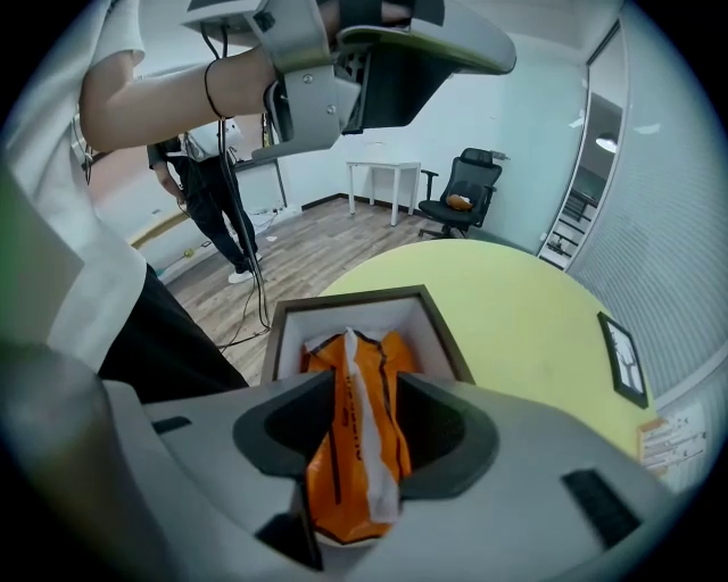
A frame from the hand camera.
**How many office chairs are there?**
There is one office chair.

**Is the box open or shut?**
The box is open at the top.

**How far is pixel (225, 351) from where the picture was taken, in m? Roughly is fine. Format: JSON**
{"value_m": 0.88}

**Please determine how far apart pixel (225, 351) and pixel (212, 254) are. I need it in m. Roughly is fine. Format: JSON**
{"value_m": 1.56}

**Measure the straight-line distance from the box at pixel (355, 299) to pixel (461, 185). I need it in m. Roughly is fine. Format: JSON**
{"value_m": 1.93}

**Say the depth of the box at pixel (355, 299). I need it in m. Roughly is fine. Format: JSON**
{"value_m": 0.15}

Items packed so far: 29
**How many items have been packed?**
29 items

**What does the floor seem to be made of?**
It seems to be made of wood or wood-look planks.

